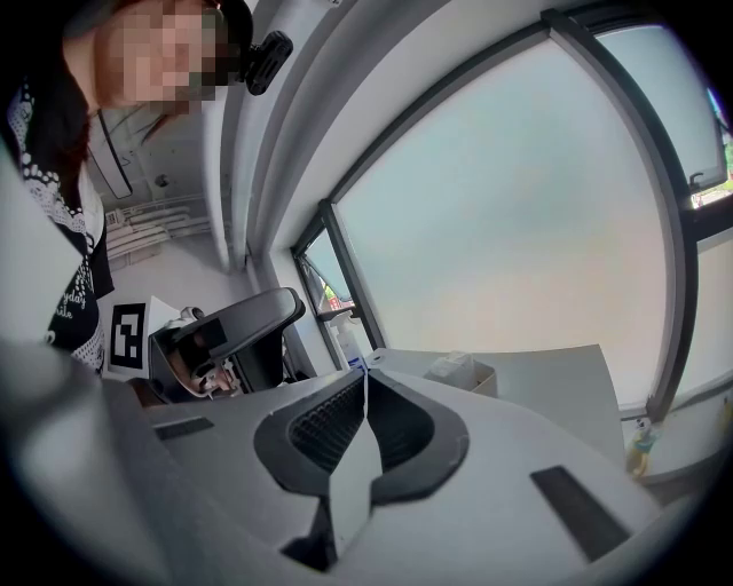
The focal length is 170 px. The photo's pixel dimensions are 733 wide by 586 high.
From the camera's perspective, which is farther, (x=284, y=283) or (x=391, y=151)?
(x=284, y=283)

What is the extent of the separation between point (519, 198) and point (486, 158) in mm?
205

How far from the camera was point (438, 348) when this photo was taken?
96.1 centimetres

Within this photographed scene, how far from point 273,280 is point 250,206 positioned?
0.856 m

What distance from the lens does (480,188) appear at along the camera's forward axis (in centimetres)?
56.8

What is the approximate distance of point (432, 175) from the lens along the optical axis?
0.688 metres

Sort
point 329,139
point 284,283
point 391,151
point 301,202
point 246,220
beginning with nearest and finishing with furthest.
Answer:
point 329,139, point 391,151, point 301,202, point 246,220, point 284,283

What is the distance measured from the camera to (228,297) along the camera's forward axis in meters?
2.090

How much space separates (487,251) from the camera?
63.2 centimetres

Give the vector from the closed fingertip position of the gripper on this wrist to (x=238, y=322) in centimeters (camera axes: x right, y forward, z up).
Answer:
(-8.9, 0.4, 2.9)

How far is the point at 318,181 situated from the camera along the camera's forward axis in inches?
36.01

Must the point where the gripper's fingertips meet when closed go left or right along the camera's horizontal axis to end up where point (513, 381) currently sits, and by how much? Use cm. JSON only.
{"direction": "right", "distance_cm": 32.2}

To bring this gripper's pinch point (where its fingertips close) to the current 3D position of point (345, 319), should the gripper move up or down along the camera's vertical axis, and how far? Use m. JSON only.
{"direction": "down", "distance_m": 0.046}

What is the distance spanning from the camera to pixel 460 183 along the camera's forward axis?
0.615 m

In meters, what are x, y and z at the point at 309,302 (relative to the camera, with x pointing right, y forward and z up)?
(-0.640, 1.836, -0.135)

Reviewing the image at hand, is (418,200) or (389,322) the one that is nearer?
(418,200)

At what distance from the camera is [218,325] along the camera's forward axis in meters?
0.102

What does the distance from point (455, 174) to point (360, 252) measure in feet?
2.481

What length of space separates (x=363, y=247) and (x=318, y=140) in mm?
689

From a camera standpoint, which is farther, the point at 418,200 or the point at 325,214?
the point at 325,214

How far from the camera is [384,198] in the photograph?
0.918 metres

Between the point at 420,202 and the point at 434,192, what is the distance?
83mm

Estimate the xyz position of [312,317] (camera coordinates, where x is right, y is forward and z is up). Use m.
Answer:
(-0.611, 1.821, -0.297)

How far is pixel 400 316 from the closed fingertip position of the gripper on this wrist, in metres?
1.033

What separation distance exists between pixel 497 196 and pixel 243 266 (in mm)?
2697

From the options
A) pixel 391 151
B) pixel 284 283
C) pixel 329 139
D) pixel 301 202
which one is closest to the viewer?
pixel 329 139

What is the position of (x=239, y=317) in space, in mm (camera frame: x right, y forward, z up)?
(-96, 111, -20)
